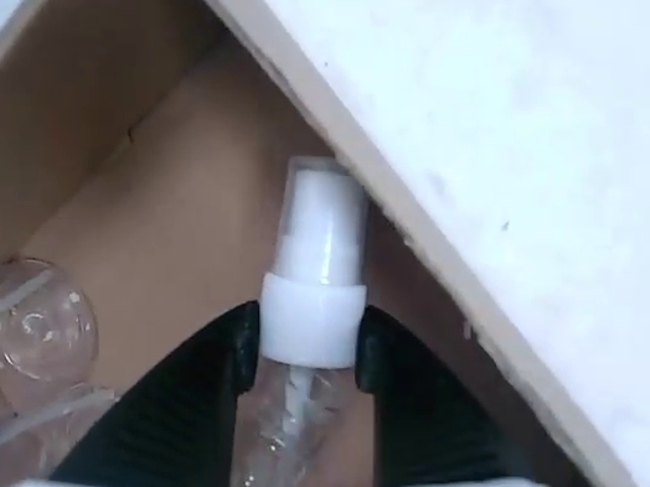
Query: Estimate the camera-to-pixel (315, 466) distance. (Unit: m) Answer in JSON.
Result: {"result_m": 0.166}
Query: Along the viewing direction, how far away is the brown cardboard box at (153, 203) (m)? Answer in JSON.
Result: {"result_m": 0.170}
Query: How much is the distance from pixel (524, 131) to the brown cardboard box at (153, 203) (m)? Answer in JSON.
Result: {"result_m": 0.106}
